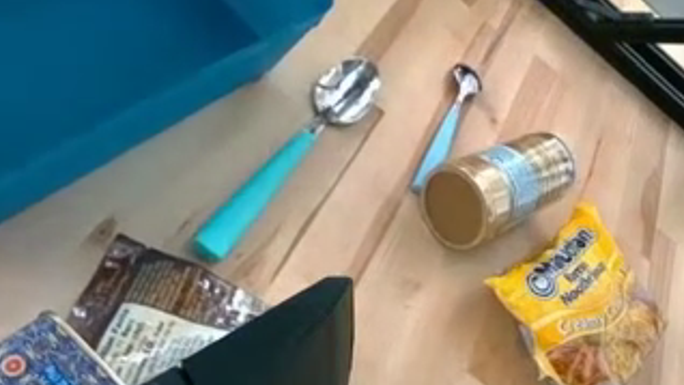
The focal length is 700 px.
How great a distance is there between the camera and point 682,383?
0.513m

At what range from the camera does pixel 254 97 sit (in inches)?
18.21

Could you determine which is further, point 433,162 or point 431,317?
point 433,162

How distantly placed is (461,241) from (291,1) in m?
0.192

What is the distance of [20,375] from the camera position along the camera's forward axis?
287 mm

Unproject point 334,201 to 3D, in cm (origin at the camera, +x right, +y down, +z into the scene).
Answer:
(-0.3, 0.5, 45.0)

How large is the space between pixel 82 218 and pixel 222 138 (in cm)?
9.4

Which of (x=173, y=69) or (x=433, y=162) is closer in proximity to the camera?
(x=173, y=69)

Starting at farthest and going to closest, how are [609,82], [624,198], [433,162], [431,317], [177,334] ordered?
1. [609,82]
2. [624,198]
3. [433,162]
4. [431,317]
5. [177,334]

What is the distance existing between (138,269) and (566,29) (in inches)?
19.94

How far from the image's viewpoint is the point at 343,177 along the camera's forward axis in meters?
0.463

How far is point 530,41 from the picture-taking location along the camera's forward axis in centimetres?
65.0

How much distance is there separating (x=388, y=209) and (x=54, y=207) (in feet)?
0.634

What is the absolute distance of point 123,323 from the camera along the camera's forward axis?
352 mm

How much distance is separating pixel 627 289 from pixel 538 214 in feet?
0.300

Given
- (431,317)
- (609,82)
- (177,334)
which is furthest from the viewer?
(609,82)

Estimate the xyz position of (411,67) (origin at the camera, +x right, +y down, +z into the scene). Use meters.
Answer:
(0.056, -0.098, 0.548)

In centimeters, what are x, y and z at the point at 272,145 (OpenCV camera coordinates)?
(-4.1, -2.9, 45.0)

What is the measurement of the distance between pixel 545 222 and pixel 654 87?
0.278 metres

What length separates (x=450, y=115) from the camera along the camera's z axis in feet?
1.767

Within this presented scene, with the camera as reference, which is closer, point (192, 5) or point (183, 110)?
point (183, 110)

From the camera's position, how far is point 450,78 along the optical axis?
1.850 feet

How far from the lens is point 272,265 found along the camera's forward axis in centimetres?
40.8
